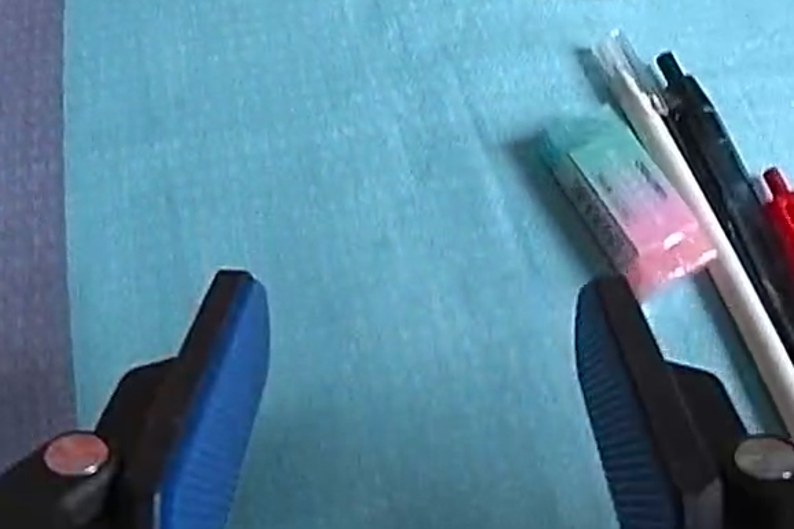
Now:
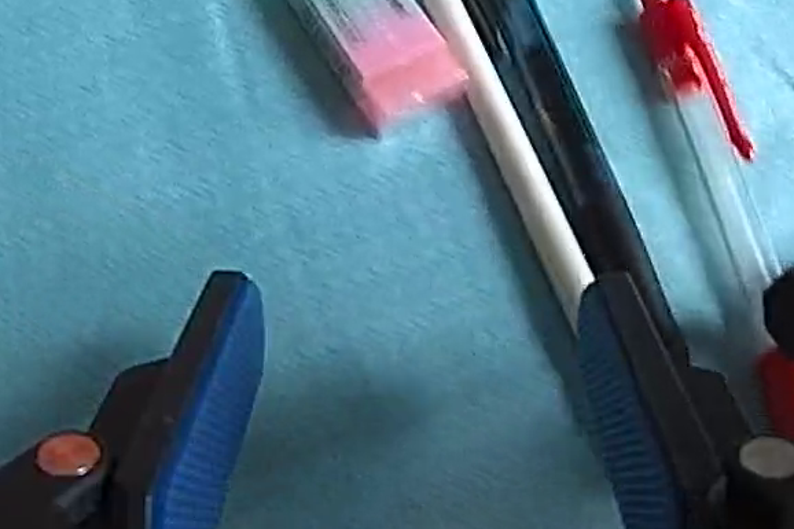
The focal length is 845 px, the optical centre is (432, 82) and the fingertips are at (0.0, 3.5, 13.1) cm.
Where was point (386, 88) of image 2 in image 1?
[657, 265]
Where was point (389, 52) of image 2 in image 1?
[657, 233]
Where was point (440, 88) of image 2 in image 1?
[696, 264]
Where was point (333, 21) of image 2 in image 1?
[609, 202]
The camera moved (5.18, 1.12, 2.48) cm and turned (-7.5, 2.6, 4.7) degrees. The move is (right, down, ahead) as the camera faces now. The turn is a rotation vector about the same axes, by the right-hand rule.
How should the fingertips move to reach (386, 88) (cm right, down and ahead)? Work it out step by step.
In image 1: (657, 265)
Lens distortion: small
Without the rotation = (657, 265) rotated by (7.5, -2.6, -4.7) degrees = (622, 134)
Parallax in x = 622 − 386 = 236 px
Pixels from centre = 622 − 432 = 190 px
Depth = (focal length × move right − pixels from centre × move ahead) ÷ parallax = (845 × 5.18 − 190 × 2.48) ÷ 236 = (4377.1 − 471.2) ÷ 236 = 3905.9 ÷ 236 = 16.6 cm
Right of the camera = (x − centre x) × depth ÷ focal length = (386 − 432) × 16.6 ÷ 845 = -0.9 cm
Down from the camera = (y − centre y) × depth ÷ focal length = (88 − 82) × 16.6 ÷ 845 = 0.1 cm
From the fingertips = (right, down, depth) − fingertips = (-0.9, 0.1, 16.6) − (0.0, 3.5, 13.1) = (-0.9, -3.4, 3.5) cm
Between the fingers? no
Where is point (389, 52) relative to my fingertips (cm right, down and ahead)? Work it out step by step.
In image 1: (657, 233)
Lens distortion: small
Without the rotation = (657, 233) rotated by (7.5, -2.6, -4.7) degrees = (621, 103)
Parallax in x = 621 − 389 = 232 px
Pixels from centre = 621 − 432 = 189 px
Depth = (focal length × move right − pixels from centre × move ahead) ÷ parallax = (845 × 5.18 − 189 × 2.48) ÷ 232 = (4377.1 − 468.72) ÷ 232 = 3908.38 ÷ 232 = 16.8 cm
Right of the camera = (x − centre x) × depth ÷ focal length = (389 − 432) × 16.8 ÷ 845 = -0.9 cm
Down from the camera = (y − centre y) × depth ÷ focal length = (52 − 82) × 16.8 ÷ 845 = -0.6 cm
From the fingertips = (right, down, depth) − fingertips = (-0.9, -0.6, 16.8) − (0.0, 3.5, 13.1) = (-0.9, -4.1, 3.7) cm
Between the fingers? no
